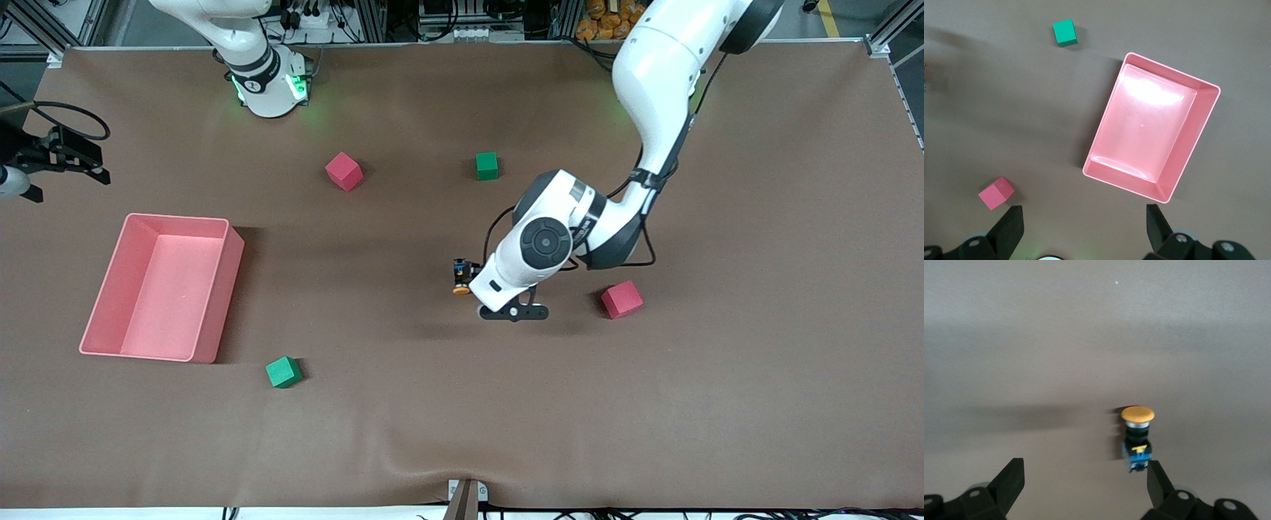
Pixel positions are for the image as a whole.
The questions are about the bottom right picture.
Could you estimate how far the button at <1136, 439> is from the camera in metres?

About 0.253 m.

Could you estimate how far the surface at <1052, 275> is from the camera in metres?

About 0.213 m.

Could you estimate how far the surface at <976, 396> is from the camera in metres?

About 0.241 m.

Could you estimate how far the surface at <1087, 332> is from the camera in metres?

About 0.236 m.

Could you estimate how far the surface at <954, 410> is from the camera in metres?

About 0.242 m.

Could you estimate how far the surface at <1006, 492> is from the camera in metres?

About 0.122 m.

